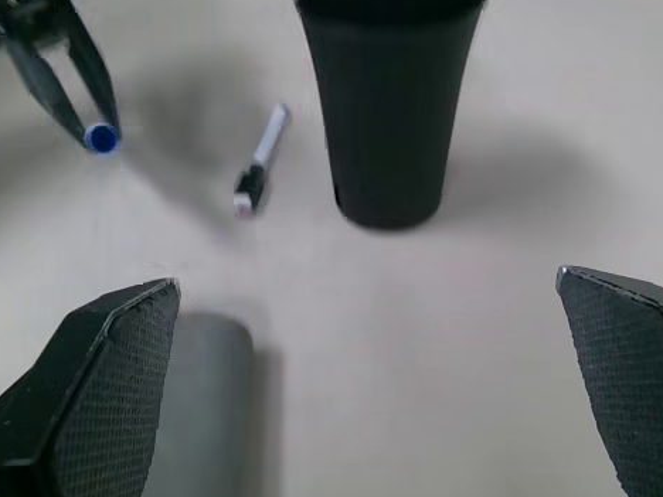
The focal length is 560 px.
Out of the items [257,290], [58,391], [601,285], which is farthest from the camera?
[257,290]

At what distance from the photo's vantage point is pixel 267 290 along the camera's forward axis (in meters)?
0.280

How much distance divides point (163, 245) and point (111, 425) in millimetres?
251

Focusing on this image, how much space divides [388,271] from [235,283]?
7.8cm

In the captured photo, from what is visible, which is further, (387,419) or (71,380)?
(387,419)

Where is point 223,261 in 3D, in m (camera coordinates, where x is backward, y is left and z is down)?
(-0.298, 0.058, 0.007)

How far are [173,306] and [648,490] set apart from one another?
0.260 ft

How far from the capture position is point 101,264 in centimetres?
30.4

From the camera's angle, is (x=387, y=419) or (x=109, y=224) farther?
(x=109, y=224)

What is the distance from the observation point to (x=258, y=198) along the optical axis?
0.326 m

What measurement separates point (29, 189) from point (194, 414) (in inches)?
9.09

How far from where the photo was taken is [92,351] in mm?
67

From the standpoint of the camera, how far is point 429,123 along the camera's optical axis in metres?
0.262

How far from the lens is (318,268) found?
0.946 feet

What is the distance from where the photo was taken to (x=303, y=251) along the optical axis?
29.9 cm

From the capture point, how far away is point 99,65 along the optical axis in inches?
12.76

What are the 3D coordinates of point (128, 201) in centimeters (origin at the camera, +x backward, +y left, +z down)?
(-34.1, 12.5, -2.9)
